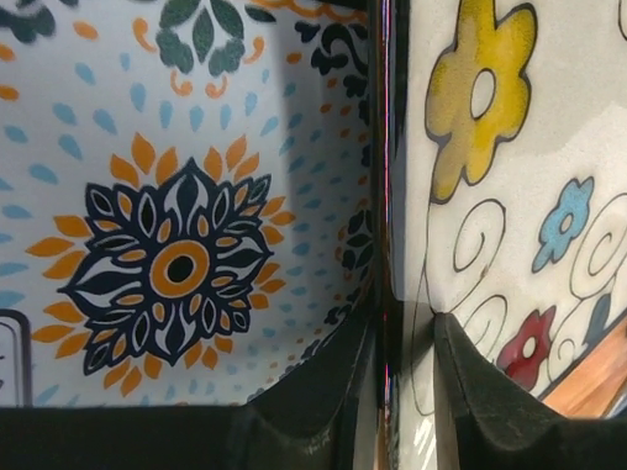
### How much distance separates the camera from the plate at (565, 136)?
0.142 metres.

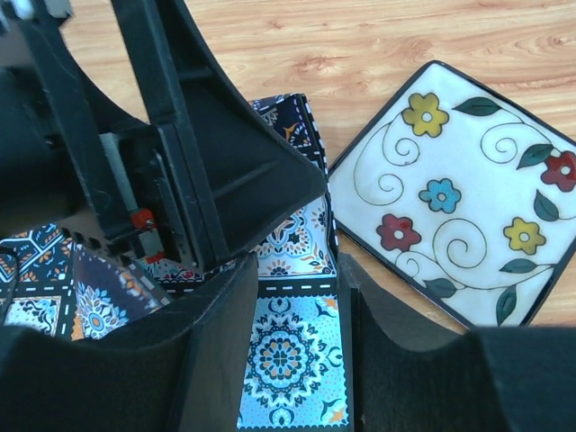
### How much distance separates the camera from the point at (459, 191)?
0.351 metres.

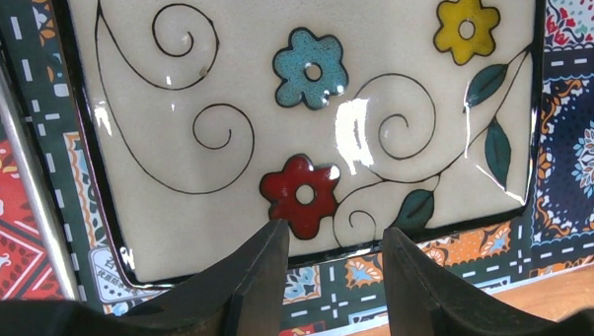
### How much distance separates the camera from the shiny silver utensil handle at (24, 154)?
0.184 metres.

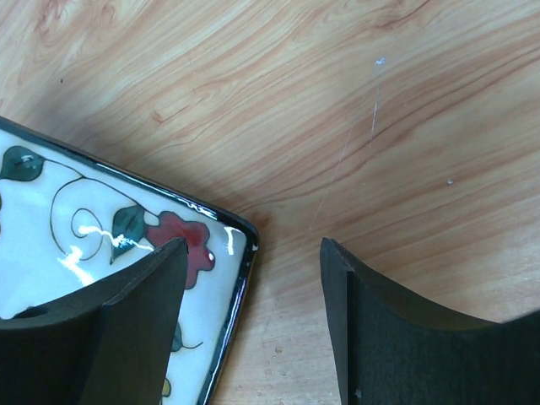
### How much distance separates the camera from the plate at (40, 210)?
0.182 metres.

